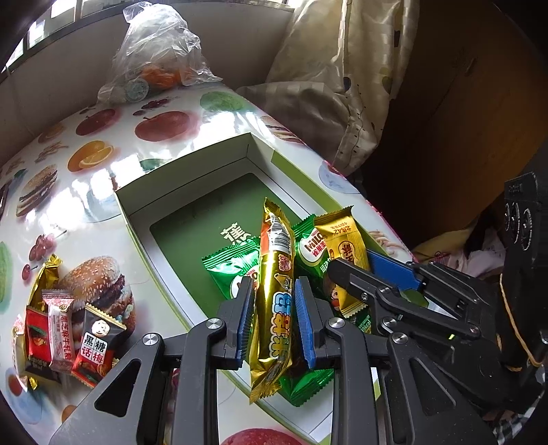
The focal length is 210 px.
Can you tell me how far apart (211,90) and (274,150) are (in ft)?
0.821

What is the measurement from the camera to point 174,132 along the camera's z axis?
9.32 inches

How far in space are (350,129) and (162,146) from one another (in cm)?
48.2

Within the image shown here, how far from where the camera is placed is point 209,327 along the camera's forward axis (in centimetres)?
7.6

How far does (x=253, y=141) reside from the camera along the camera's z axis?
207 mm

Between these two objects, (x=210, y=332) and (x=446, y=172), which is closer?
(x=210, y=332)

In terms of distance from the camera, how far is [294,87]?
1.498 feet

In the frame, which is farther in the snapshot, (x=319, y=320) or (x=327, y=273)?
(x=327, y=273)

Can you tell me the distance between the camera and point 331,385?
0.413ft

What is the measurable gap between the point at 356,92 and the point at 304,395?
581 millimetres

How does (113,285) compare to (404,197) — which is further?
(404,197)

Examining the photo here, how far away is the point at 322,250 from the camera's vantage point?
6.78 inches

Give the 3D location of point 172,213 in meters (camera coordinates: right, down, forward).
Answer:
(-0.090, -0.014, 0.173)

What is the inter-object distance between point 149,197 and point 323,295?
0.172 m

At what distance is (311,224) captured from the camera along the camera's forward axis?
189mm

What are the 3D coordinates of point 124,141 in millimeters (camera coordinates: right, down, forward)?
(-199, -119, 214)

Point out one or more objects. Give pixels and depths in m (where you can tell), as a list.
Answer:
- open green-and-white box (185, 171): 0.180 m
- curtain (343, 68): 0.380 m
- long gold snack bar (274, 308): 0.109 m
- clear plastic bag (154, 58)

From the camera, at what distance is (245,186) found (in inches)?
8.15
